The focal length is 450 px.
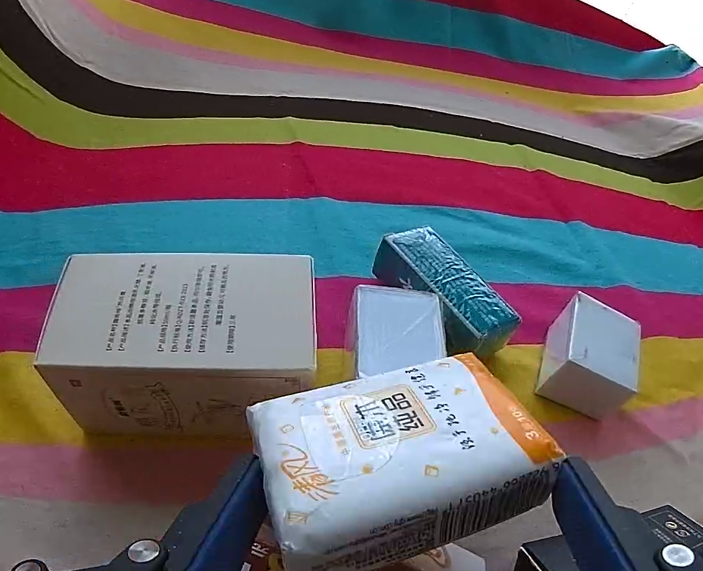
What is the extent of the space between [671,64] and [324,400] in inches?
27.86

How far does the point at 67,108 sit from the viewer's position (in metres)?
0.280

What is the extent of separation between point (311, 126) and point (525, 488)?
29.7 centimetres

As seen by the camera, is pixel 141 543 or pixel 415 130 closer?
pixel 141 543

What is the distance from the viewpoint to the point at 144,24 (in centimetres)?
35.9

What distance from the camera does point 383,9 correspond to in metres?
0.468

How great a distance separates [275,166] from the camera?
28.6cm

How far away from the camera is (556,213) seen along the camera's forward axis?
307mm

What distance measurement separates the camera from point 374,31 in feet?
1.558

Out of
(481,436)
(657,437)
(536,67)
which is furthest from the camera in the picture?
(536,67)

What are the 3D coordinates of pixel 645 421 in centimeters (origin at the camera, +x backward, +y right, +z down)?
(-19.4, 15.4, 6.9)

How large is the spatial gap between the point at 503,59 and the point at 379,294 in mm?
482

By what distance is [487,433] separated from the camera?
10.3 cm

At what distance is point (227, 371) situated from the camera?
12.9 cm

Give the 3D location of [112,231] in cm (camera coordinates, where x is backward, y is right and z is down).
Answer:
(-22.8, -13.4, -3.3)

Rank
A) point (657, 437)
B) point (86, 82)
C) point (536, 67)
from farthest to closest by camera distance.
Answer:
point (536, 67), point (86, 82), point (657, 437)

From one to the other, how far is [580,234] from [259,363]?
0.843ft

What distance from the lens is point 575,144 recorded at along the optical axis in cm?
41.6

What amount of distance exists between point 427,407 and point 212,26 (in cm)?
45.3

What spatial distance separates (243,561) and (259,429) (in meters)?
0.034

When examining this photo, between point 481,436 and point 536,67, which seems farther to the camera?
point 536,67

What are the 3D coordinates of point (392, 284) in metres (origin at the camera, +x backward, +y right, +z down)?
(-0.215, 0.019, 0.000)

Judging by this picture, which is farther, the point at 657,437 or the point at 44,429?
the point at 657,437
